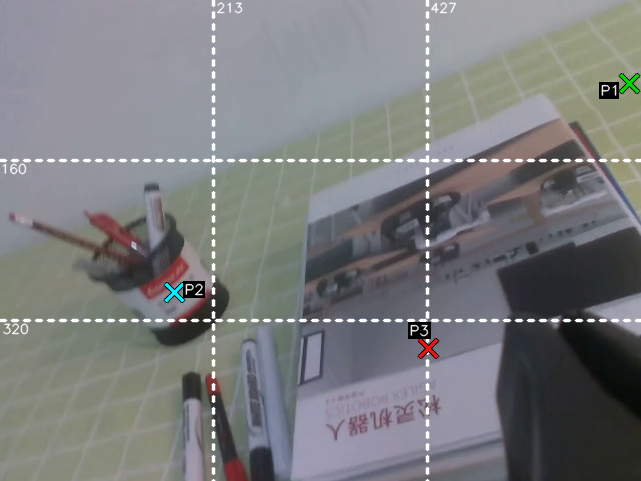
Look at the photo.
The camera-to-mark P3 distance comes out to 13.6 inches.
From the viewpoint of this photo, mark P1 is 21.9 inches away.
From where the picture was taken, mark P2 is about 21.1 inches away.
